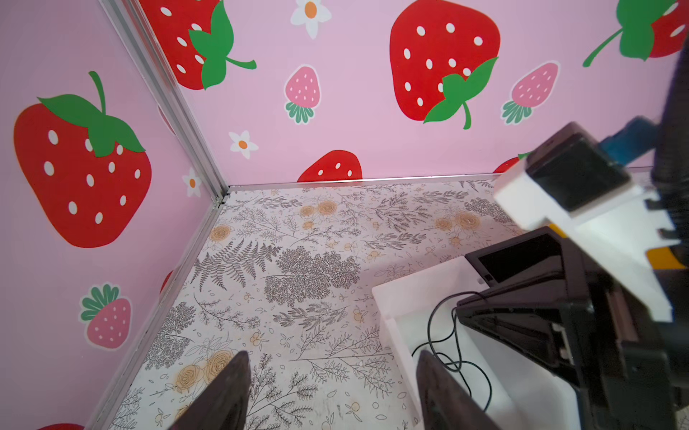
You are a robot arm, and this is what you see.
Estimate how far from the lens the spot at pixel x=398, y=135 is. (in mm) The depth is 493 millimeters.
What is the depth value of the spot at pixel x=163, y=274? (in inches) Roughly 17.5 inches from the viewpoint.
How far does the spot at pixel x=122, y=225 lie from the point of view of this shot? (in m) Maybe 0.373 meters.
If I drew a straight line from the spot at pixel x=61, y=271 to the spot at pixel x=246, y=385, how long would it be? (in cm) About 36.7 centimeters apart.
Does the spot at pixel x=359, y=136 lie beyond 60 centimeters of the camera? no
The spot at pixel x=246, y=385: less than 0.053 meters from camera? no
